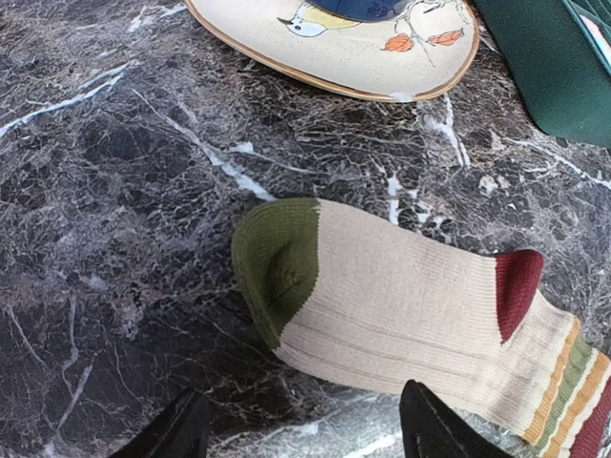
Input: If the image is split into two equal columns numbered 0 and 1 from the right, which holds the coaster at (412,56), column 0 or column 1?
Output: Column 0
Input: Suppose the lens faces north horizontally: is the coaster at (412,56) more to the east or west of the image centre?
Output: East
